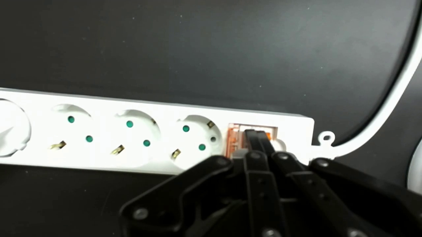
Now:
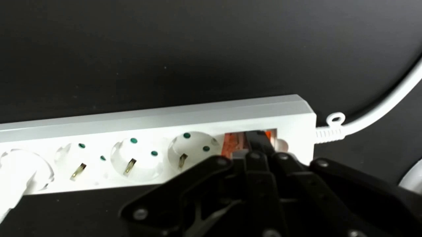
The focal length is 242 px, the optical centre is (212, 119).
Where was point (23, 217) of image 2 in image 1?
out of view
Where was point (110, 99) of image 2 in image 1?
[120, 44]
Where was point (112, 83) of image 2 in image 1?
[126, 27]
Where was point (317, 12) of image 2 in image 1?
out of view
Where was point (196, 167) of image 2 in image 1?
on the gripper
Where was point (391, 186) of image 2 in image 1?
on the gripper
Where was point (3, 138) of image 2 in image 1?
out of view
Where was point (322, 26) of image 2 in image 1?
out of view
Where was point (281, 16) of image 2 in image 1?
out of view
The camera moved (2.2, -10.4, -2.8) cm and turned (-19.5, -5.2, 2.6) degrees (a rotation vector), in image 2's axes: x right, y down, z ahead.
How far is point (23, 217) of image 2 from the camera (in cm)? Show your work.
Match in image 1: out of view, so can't triangulate
Depth by eye ≈ 25.6 cm
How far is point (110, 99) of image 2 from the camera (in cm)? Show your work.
Match in image 1: (120, 44)
Lens distortion: small
With the camera's turn undone = (120, 44) rotated by (19.5, 5.2, -2.6) degrees = (125, -52)
Disparity in y = -52 − 99 = -151 px
Pixels from centre = -52 − 119 = -171 px
Depth = (focal length × move down − pixels from centre × move ahead) / disparity = (242 × (-10.4) − (-171) × (-2.8)) / (-151) = (-2516.8 − 478.8) / (-151) = -2995.6 / (-151) = 19.8 cm
